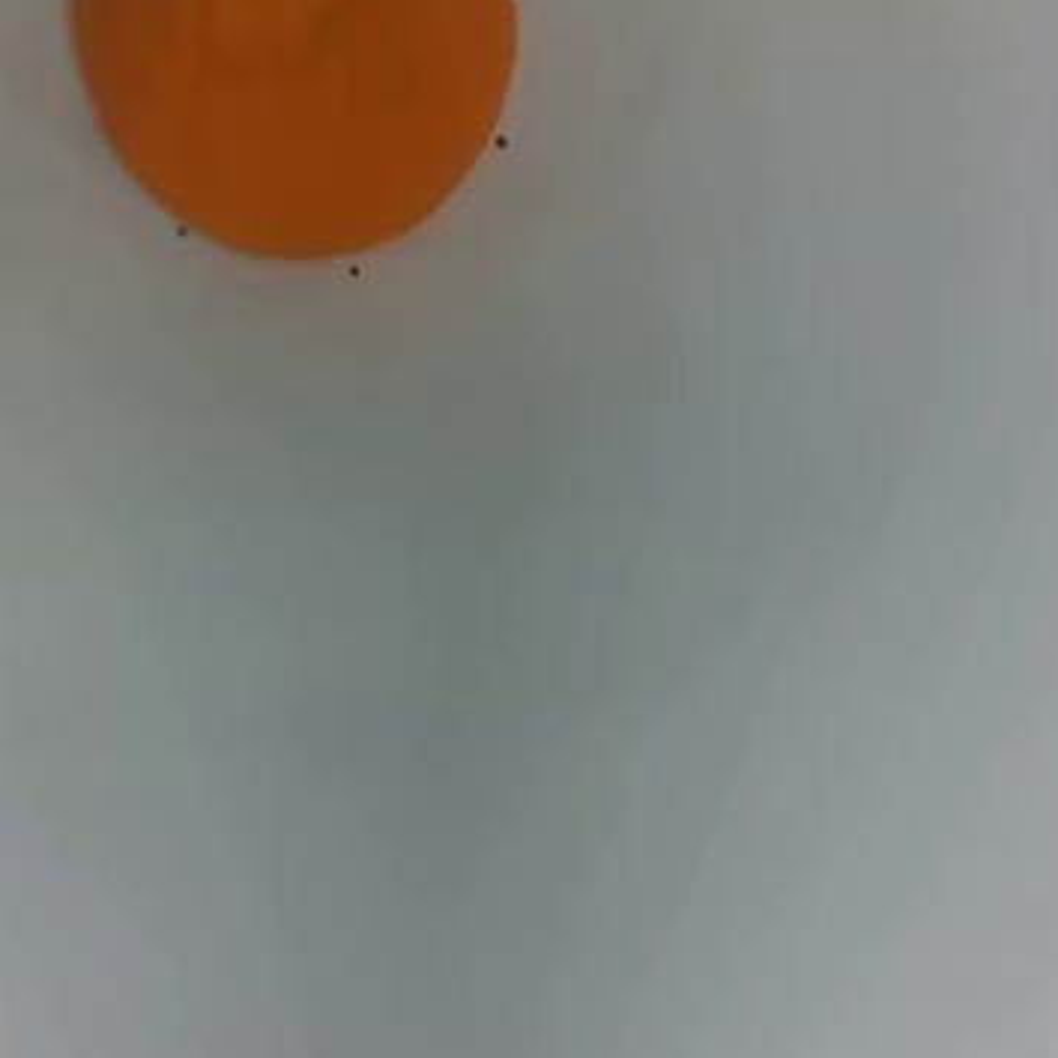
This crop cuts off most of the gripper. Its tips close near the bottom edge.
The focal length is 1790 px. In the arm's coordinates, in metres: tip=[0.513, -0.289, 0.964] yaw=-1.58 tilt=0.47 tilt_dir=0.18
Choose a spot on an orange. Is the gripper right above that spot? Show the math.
Orange: at (297, 25)
Where the gripper would land: (509, 799)
Offset right in the image ≈ -0.034 m
Offset up in the image ≈ 0.135 m
Image right, in the arm's axes = (cos(yaw), sin(yaw)) = (cos(-1.58), sin(-1.58)) = (-0.009, -1.000)
Image up, in the arm's axes = (-sin(yaw), cos(yaw)) = (1.000, -0.009)
Move = offset right × image right + offset up × image up = -0.034 × (-0.009, -1.000) + 0.135 × (1.000, -0.009) = (0.135, 0.033) m
Target = tip + move = (0.513, -0.289) + (0.135, 0.033) = (0.648, -0.256) m
Length of the move = √(0.135² + 0.033²) = 0.139 m
Lined up (within 0.02 m)? 0.139 ≥ 0.02, so no
